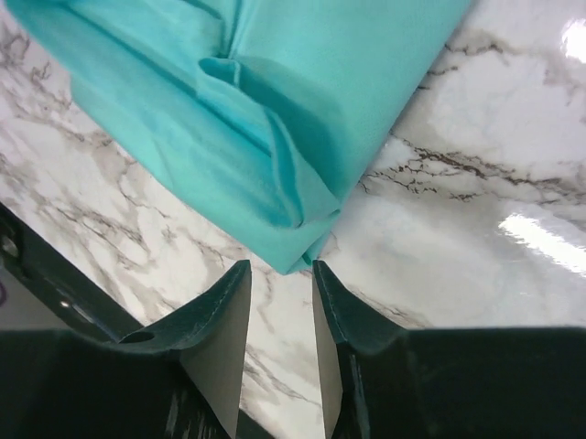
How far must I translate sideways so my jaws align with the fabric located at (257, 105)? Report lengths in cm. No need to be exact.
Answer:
Approximately 1 cm to the left.
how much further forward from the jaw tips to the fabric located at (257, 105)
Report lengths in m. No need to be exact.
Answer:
It's 0.07 m.
